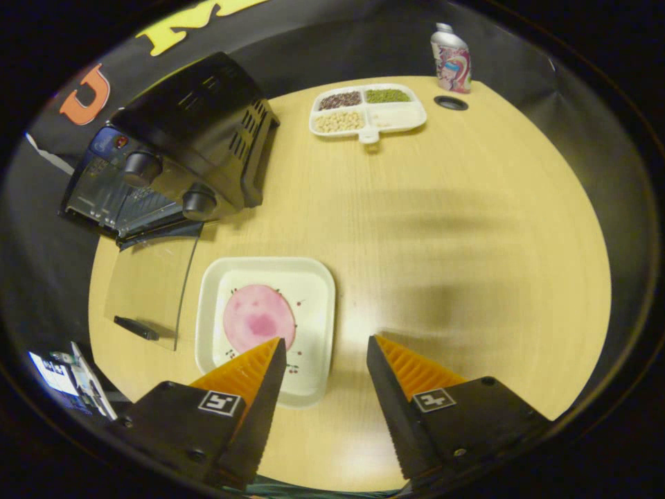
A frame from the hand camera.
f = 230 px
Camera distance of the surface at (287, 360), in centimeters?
18.2 centimeters

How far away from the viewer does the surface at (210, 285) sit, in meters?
0.218 meters

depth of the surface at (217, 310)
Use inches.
8.6 inches

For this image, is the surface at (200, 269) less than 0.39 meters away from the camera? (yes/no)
Yes

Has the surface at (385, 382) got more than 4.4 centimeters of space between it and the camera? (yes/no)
Yes

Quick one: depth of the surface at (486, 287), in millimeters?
163 millimeters

